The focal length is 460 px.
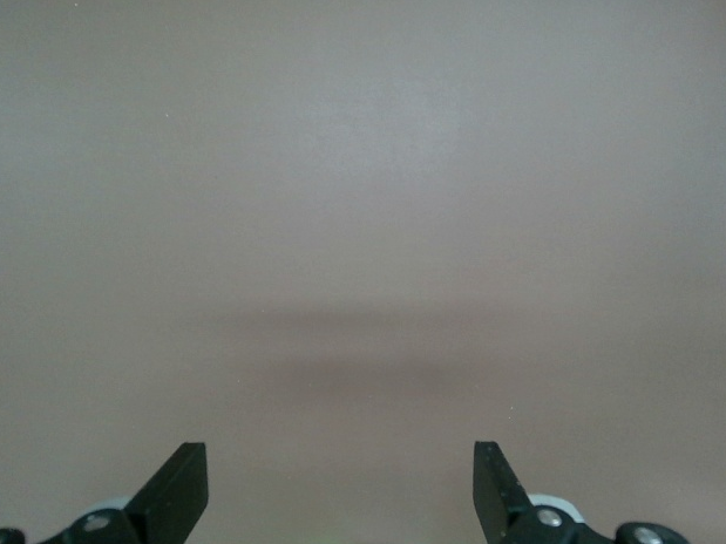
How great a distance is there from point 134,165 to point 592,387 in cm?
69.9

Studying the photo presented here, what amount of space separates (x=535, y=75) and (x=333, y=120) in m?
0.262

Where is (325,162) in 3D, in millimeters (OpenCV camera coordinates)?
(-49, -144, 599)

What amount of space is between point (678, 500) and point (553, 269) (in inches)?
15.75

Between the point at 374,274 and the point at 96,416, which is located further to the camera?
the point at 96,416

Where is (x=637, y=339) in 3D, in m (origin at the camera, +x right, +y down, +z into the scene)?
(0.380, 0.093, 0.617)

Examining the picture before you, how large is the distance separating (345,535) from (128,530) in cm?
66.9

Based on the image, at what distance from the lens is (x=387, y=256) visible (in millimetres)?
614

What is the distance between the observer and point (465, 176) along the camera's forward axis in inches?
23.40

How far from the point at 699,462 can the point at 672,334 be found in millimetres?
200

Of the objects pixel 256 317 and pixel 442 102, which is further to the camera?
pixel 256 317

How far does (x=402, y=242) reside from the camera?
2.002 ft

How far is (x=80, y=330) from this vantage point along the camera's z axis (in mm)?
647

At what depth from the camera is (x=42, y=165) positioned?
2.015 ft

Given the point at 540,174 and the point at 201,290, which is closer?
the point at 540,174

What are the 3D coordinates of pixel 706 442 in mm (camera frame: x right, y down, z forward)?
(494, 245, 635)

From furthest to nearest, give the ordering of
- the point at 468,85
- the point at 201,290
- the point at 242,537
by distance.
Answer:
the point at 242,537 → the point at 201,290 → the point at 468,85

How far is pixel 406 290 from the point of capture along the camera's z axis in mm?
619

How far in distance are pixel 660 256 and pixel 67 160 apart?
80.5cm

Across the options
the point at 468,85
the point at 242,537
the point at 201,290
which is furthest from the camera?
the point at 242,537

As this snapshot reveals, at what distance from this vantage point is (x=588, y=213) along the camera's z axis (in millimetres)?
595

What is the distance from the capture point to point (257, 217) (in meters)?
0.614

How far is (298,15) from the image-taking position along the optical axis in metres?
0.574
